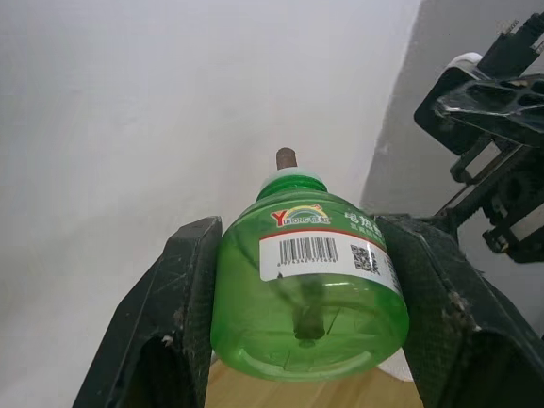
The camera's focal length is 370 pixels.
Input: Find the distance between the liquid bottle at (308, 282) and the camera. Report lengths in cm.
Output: 6.6
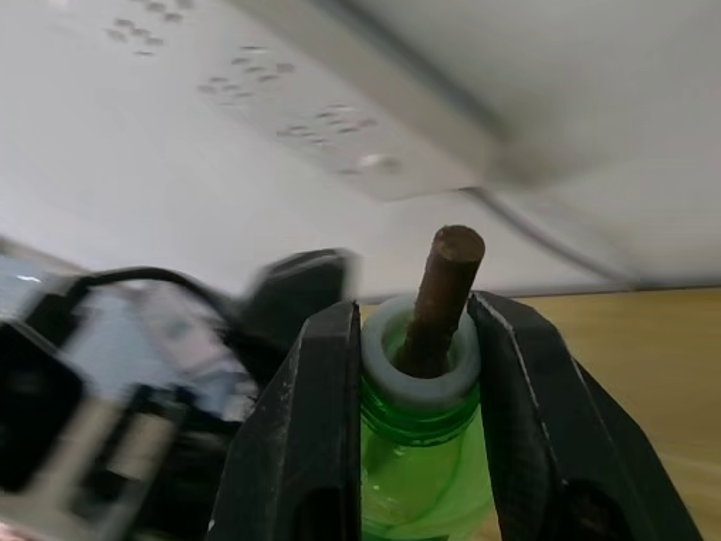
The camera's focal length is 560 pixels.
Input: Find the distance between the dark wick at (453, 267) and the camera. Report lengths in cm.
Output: 7.1
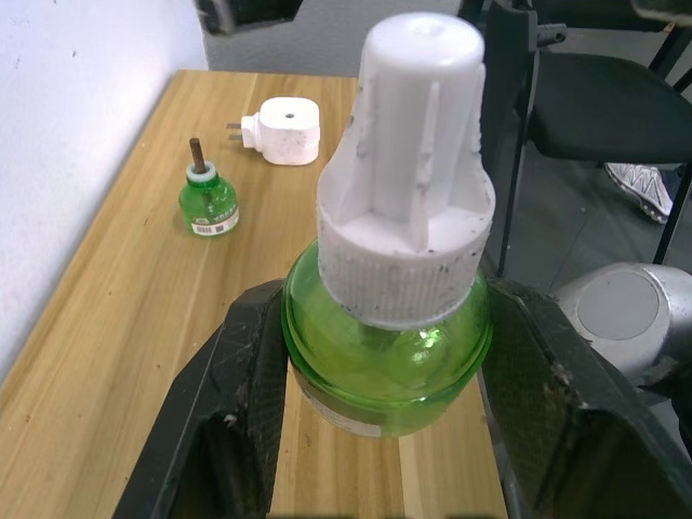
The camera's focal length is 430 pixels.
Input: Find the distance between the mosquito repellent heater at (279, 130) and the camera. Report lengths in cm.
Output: 38.5
